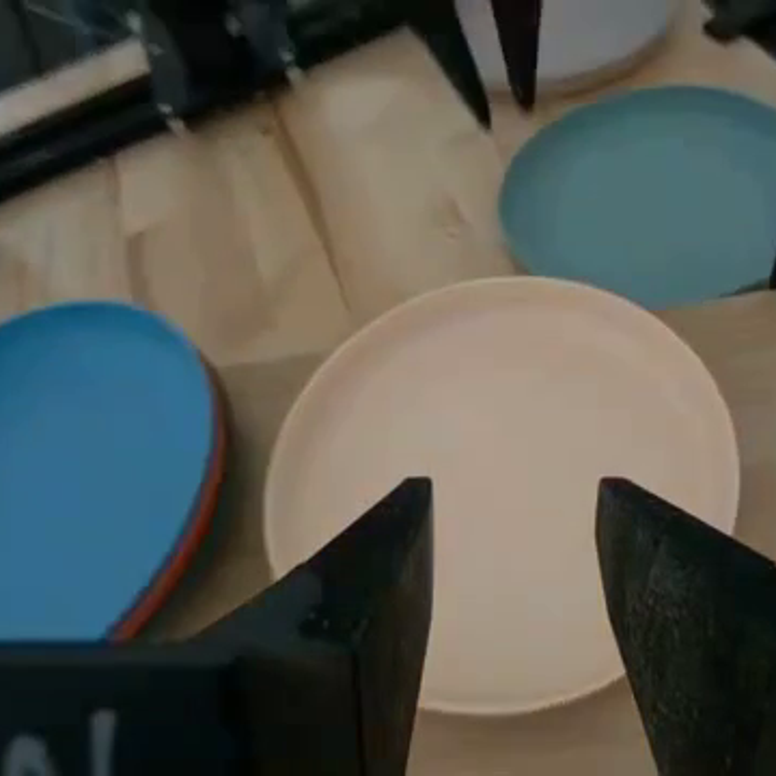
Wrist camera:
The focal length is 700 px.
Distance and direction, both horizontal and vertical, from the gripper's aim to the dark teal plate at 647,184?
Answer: right 10.3 centimetres; up 3.1 centimetres
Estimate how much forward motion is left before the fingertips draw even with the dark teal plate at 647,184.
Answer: 35.8 centimetres
